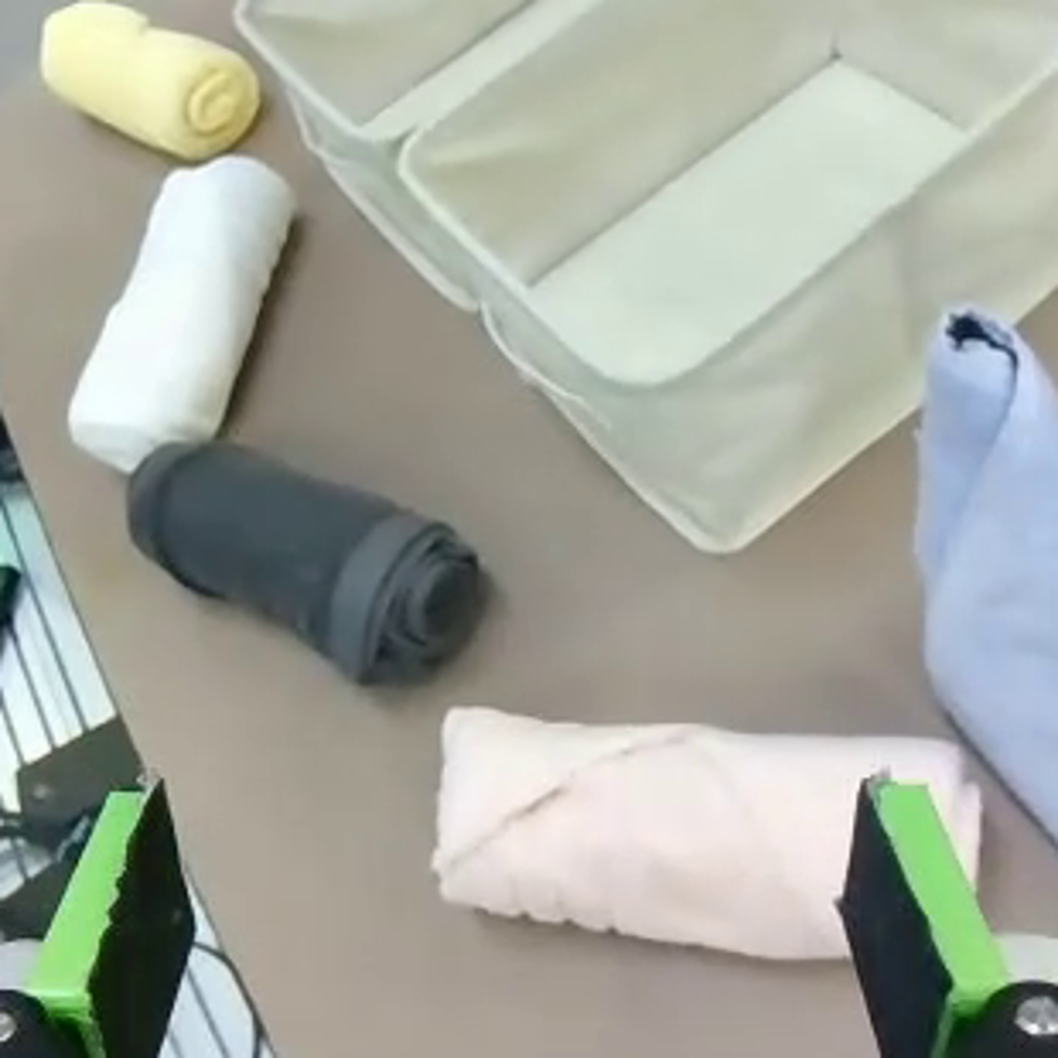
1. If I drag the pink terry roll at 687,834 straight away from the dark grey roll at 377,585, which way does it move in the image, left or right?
right
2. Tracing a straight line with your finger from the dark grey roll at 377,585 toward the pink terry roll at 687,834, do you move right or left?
right
